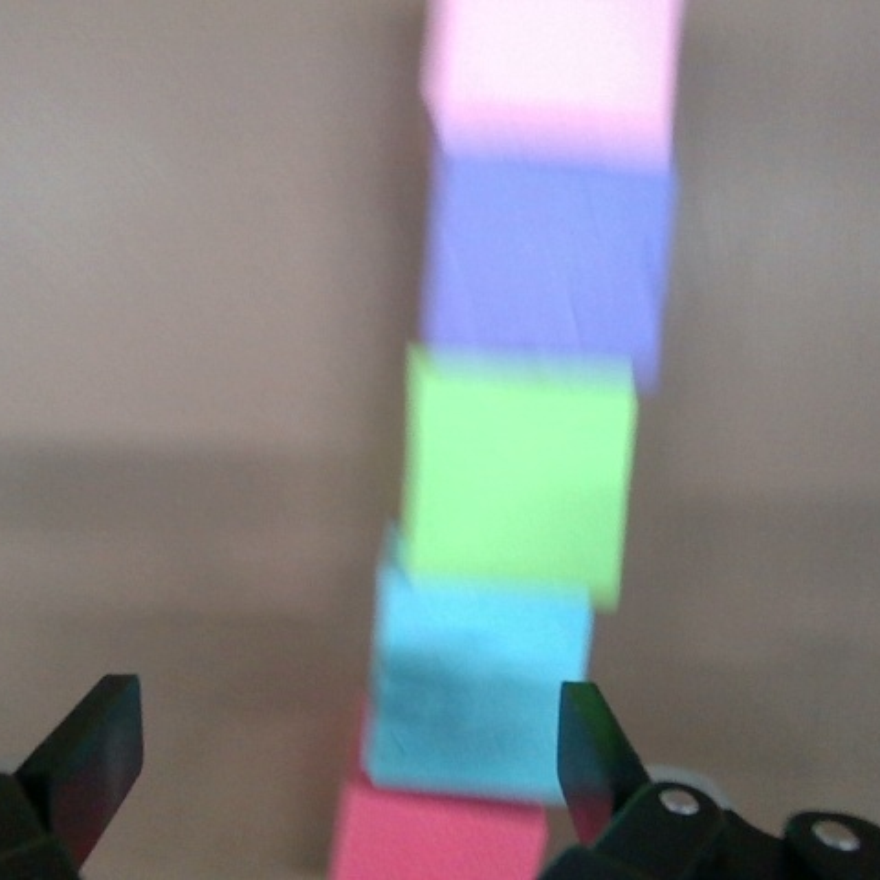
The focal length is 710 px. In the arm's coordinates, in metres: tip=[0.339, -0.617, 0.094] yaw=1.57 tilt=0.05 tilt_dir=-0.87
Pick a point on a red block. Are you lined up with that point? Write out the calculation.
Red block: at (437, 846)
Going straight down, the gripper lands at: (377, 587)
Gap right in the image: about 0.020 m
Gap up in the image: about -0.059 m
Image right, in the arm's axes = (cos(yaw), sin(yaw)) = (cos(1.57), sin(1.57)) = (0.001, 1.000)
Image up, in the arm's axes = (-sin(yaw), cos(yaw)) = (-1.000, 0.001)
Move = gap right * image right + gap up * image up = 0.020 * (0.001, 1.000) + (-0.059) * (-1.000, 0.001) = (0.059, 0.020) m
Goal = tip + move = (0.339, -0.617) + (0.059, 0.020) = (0.398, -0.597) m
Length of the move = sqrt(0.059^2 + 0.020^2) = 0.062 m
Lined up (within 0.02 m)? 0.062 >= 0.02, so no
